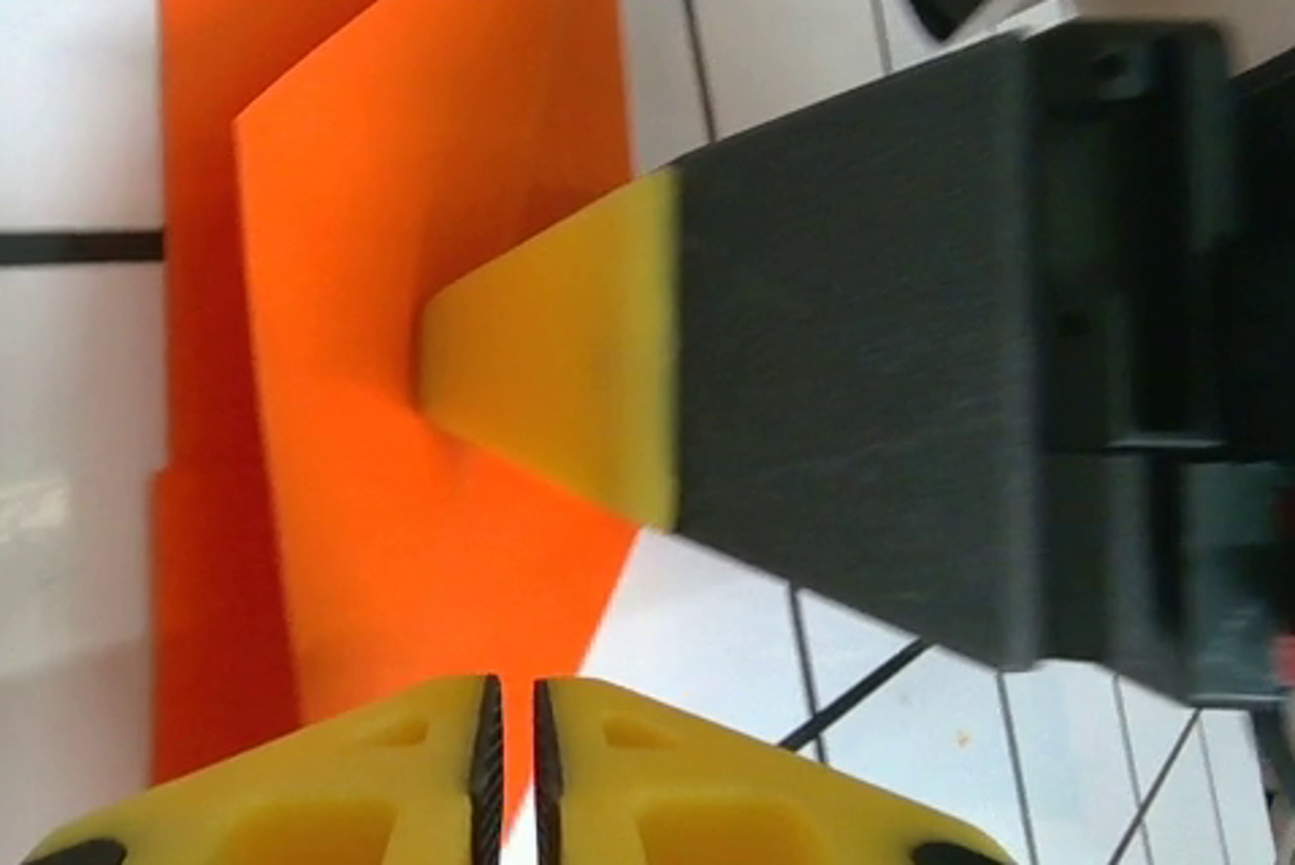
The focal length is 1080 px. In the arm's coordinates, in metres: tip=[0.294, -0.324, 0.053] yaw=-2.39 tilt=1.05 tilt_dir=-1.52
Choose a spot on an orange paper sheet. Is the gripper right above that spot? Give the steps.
Orange paper sheet: pixel (415, 42)
Going straight down, the gripper lands at: (234, 700)
Error right in the image ≈ 0.013 m
Error up in the image ≈ 0.085 m
Image right, in the arm's axes = (cos(yaw), sin(yaw)) = (cos(-2.39), sin(-2.39)) = (-0.731, -0.683)
Image up, in the arm's axes = (-sin(yaw), cos(yaw)) = (0.683, -0.731)
Move = error right * image right + error up * image up = 0.013 * (-0.731, -0.683) + 0.085 * (0.683, -0.731) = (0.049, -0.071) m
New position = tip + move = (0.294, -0.324) + (0.049, -0.071) = (0.343, -0.395) m
Length of the move = sqrt(0.049^2 + (-0.071)^2) = 0.086 m
Lined up (within 0.02 m)? 0.086 >= 0.02, so no
